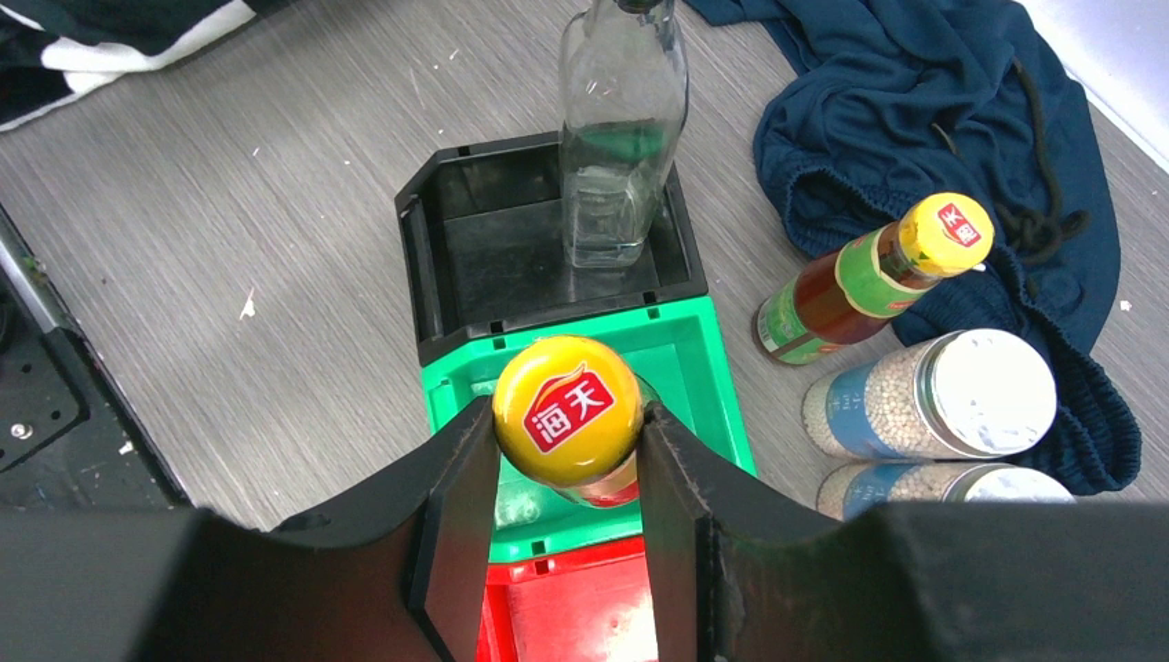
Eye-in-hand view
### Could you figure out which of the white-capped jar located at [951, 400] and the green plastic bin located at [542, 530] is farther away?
the green plastic bin

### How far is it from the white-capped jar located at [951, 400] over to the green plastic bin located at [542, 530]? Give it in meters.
0.213 meters

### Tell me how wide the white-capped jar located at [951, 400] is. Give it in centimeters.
5.7 centimeters

